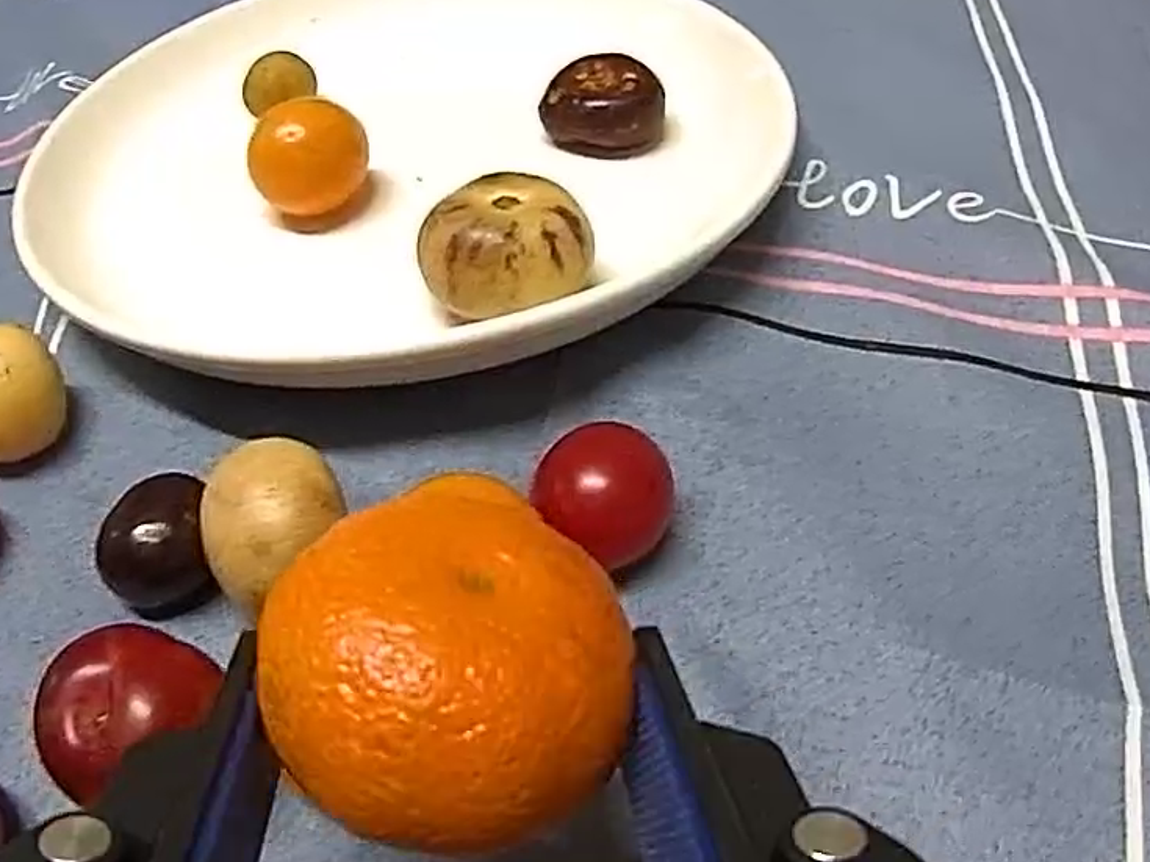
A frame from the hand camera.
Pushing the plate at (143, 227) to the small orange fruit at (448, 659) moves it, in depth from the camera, closer
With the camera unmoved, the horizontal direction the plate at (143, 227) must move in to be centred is right.
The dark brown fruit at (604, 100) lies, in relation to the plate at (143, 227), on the right side of it in the image.
